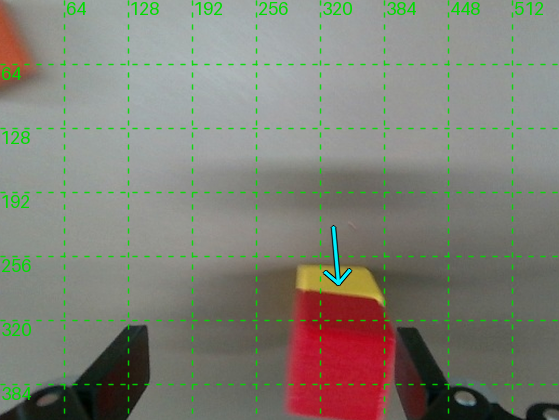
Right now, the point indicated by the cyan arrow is 11.5 centimeters from the gripper tips.
